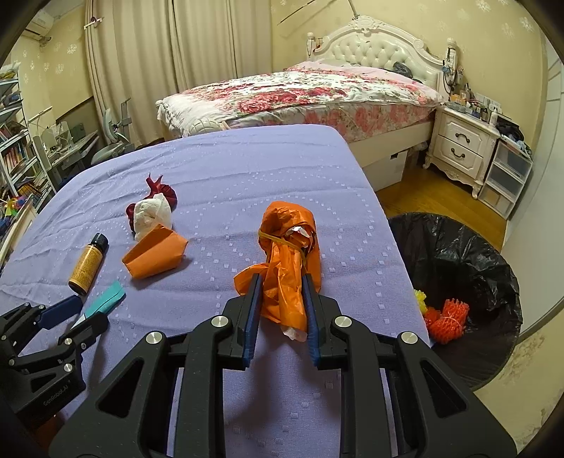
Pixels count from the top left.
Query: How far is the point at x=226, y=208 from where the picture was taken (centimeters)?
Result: I'd estimate 21.4 cm.
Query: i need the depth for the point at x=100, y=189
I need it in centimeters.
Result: About 29.8 cm.
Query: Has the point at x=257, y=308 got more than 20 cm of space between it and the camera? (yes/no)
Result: no
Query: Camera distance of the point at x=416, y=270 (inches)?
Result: The camera is 11.4 in from the point at x=416, y=270.
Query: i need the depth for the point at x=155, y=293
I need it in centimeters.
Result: I'd estimate 14.5 cm.
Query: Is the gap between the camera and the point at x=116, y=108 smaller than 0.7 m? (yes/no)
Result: no
